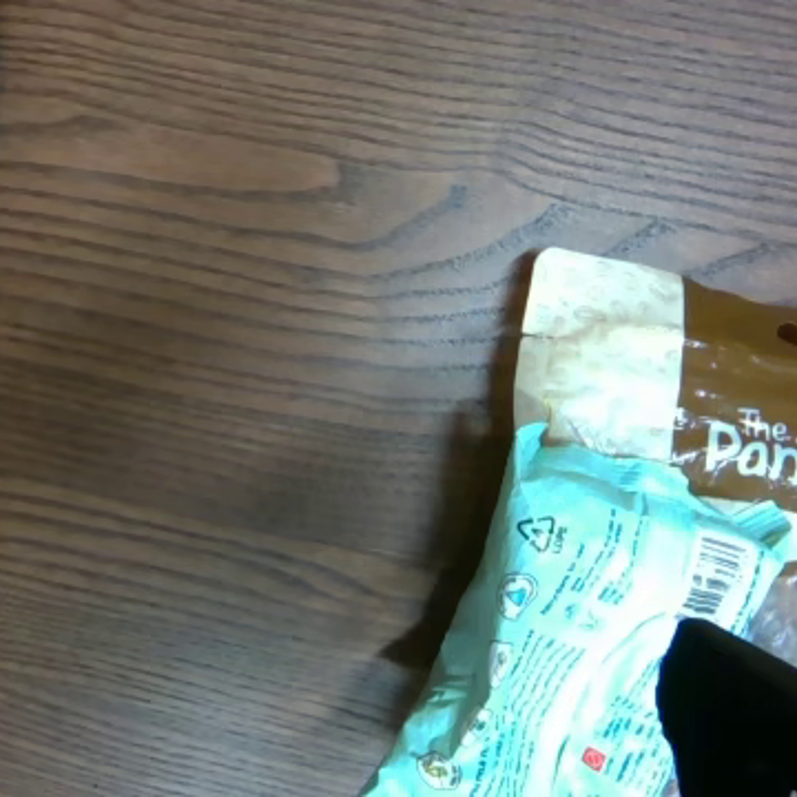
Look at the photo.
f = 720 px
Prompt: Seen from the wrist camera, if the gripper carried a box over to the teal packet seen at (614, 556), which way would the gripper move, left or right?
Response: right

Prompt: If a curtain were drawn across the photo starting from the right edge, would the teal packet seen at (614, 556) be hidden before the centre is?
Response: yes

